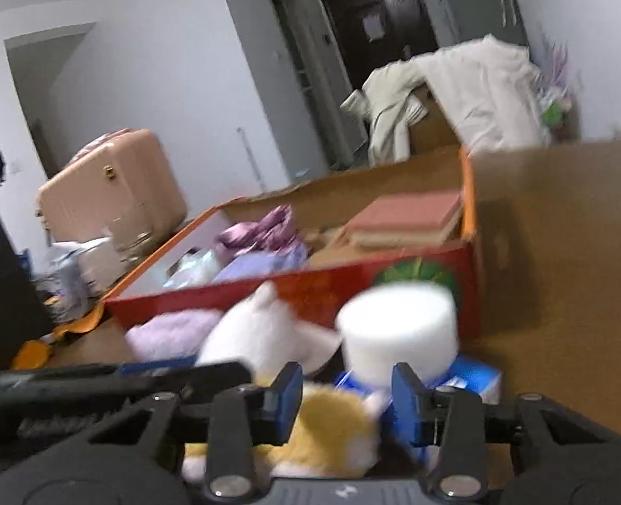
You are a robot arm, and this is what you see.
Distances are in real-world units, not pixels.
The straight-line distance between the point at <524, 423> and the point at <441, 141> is 1.088 m.
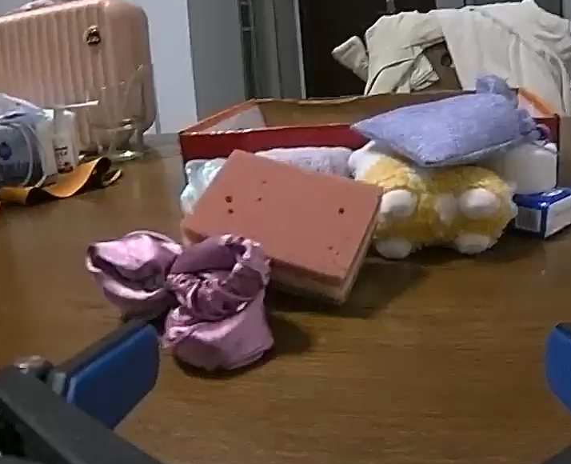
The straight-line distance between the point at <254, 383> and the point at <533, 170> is 0.250 m.
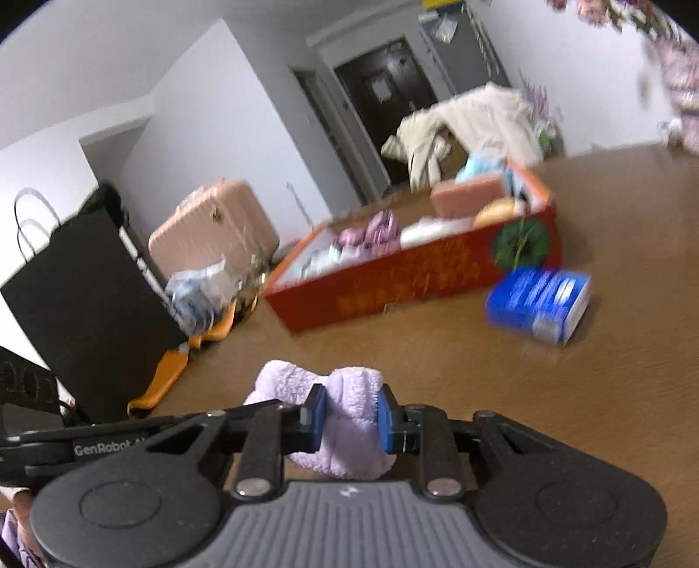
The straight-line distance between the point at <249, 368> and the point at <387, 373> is 0.197 m.
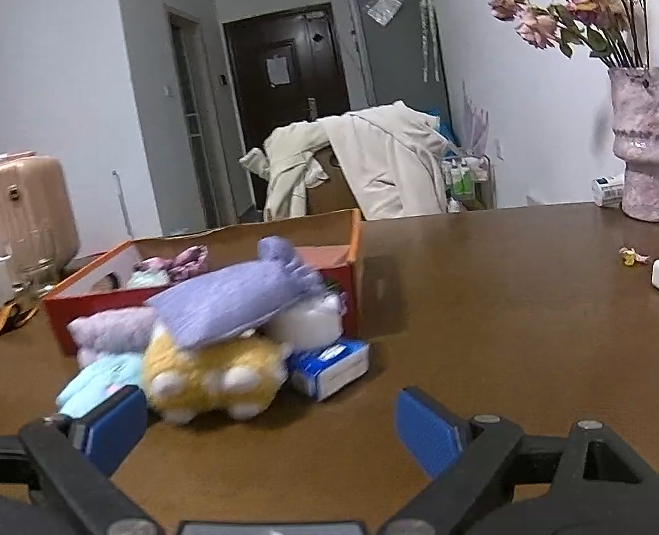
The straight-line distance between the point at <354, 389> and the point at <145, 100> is 3.036 m.
